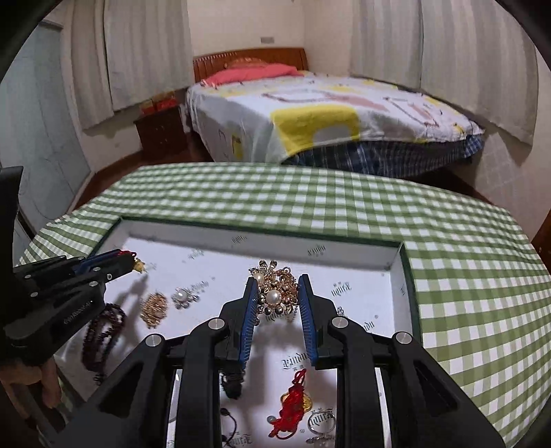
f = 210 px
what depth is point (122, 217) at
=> 0.23 m.
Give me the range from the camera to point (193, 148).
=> 1.84 m.
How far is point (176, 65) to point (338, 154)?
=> 2.15 m.
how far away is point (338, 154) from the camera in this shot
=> 0.46 m.
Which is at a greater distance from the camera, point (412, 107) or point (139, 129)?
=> Point (139, 129).
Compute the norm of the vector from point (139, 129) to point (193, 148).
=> 0.60 m.
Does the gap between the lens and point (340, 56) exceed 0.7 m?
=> Yes.
